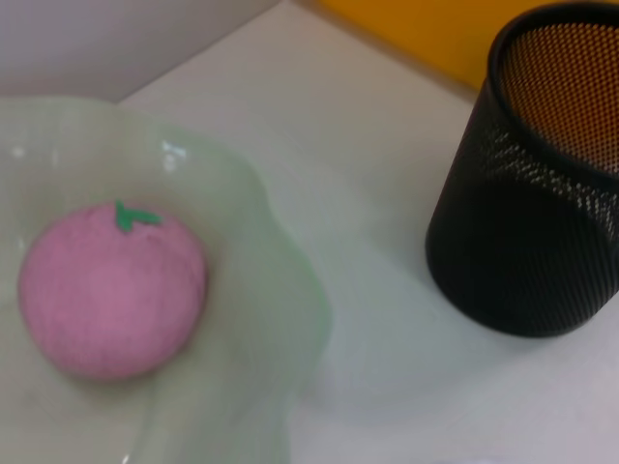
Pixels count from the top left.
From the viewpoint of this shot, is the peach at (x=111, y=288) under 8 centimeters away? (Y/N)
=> N
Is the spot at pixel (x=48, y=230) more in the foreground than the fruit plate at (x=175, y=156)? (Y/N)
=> Y
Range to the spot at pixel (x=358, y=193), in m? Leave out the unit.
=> 0.286
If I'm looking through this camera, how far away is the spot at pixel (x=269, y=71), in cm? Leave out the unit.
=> 33.2
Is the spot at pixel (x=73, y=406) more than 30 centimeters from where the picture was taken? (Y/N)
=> N
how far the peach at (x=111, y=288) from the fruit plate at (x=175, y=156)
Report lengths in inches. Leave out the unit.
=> 2.7
